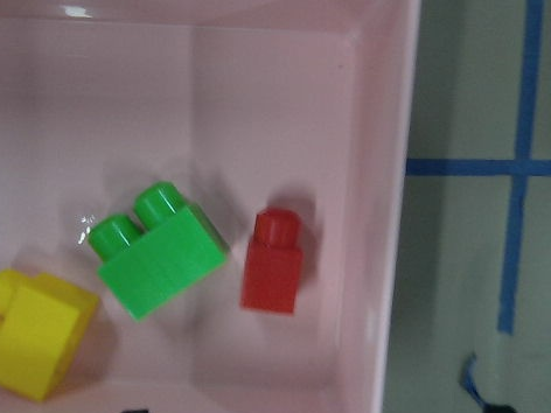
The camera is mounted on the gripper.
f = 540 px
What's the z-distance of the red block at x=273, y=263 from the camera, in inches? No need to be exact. About 12 inches from the camera.
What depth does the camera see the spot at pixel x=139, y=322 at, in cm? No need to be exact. It's roughly 33 centimetres from the lens.
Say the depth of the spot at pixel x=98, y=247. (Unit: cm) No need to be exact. Its depth is about 30 centimetres.
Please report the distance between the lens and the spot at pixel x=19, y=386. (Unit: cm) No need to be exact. 31 centimetres, roughly.
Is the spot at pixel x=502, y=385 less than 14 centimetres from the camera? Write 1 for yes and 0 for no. 0
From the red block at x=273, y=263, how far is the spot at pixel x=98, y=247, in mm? My estimate is 98 millimetres.
